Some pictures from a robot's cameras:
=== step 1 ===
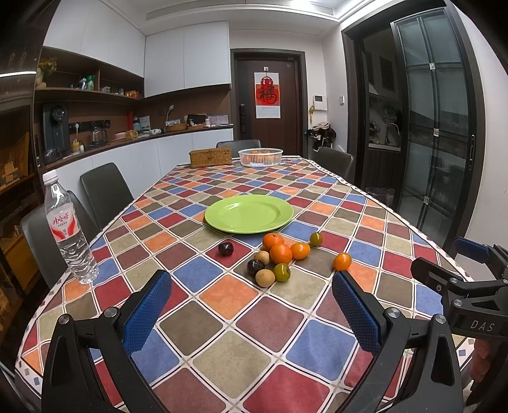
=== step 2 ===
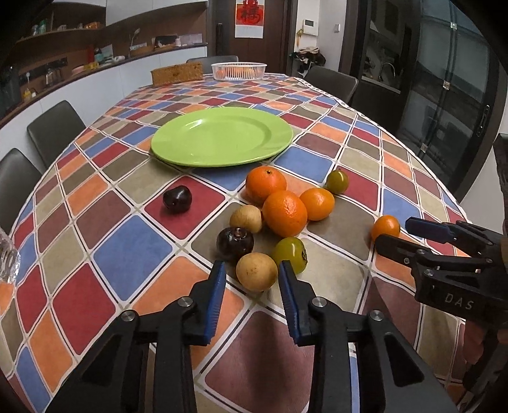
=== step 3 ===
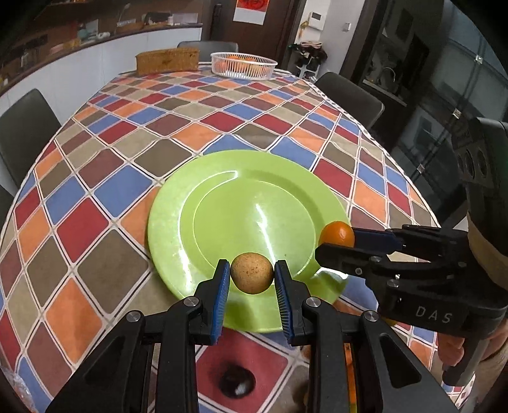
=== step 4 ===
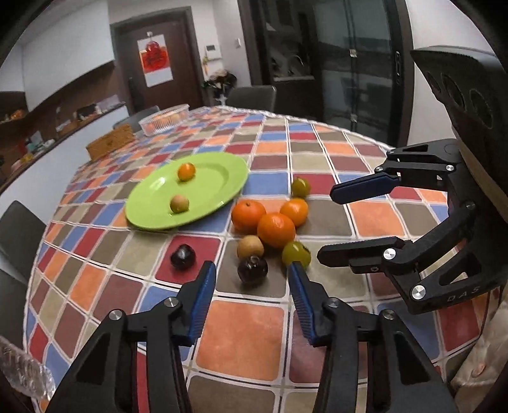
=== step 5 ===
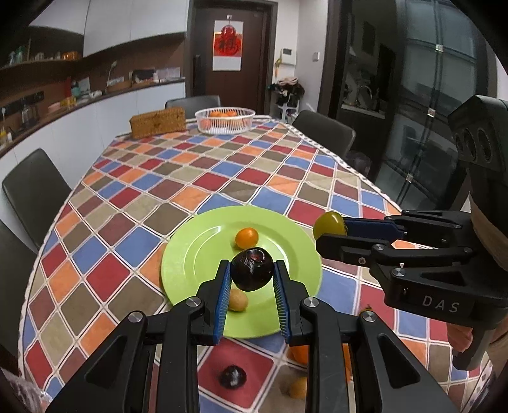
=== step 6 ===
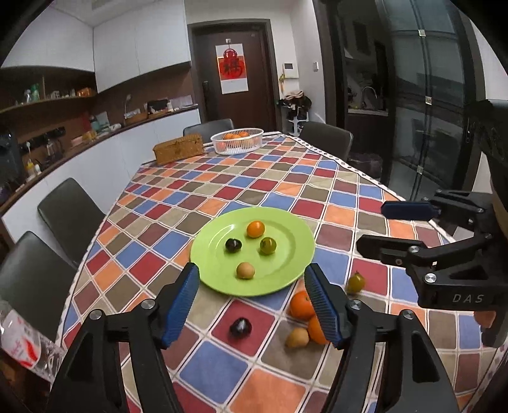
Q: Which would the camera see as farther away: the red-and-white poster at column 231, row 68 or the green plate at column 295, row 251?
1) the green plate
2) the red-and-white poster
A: 2) the red-and-white poster
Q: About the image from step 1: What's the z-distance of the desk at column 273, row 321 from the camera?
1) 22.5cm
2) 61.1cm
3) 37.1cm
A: 1) 22.5cm
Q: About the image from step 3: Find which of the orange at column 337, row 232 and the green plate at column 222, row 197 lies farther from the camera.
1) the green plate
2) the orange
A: 1) the green plate
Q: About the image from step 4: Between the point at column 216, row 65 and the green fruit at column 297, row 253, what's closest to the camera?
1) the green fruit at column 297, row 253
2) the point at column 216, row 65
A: 1) the green fruit at column 297, row 253
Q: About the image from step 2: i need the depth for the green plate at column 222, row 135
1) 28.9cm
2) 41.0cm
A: 1) 28.9cm
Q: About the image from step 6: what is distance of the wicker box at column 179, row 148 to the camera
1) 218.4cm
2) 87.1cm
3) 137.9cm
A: 2) 87.1cm
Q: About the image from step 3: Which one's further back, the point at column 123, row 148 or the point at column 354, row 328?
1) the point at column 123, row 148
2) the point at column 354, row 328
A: 1) the point at column 123, row 148
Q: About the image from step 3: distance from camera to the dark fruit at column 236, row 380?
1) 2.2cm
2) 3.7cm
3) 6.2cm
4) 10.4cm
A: 4) 10.4cm
